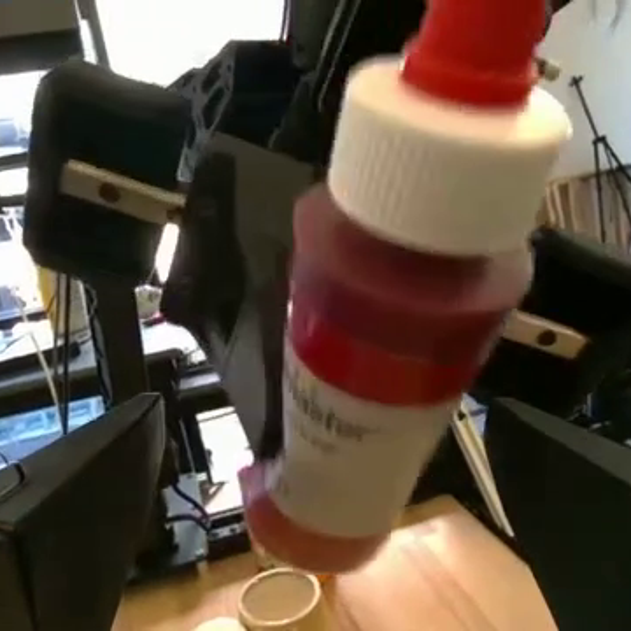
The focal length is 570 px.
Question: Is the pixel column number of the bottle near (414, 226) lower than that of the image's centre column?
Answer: No

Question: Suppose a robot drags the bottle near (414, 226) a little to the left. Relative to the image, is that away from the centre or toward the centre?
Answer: Toward the centre

